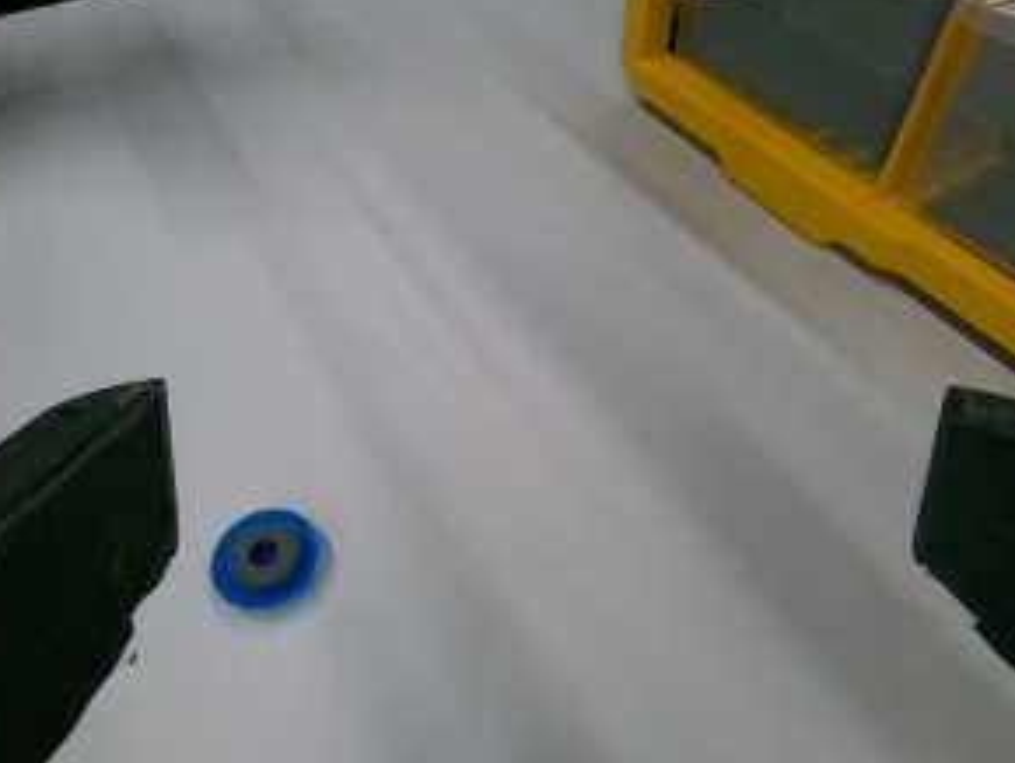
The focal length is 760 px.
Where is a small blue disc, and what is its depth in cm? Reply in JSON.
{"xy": [264, 558], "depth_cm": 20.7}
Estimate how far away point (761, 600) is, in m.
0.195
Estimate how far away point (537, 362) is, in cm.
25.2
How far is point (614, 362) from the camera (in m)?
0.250
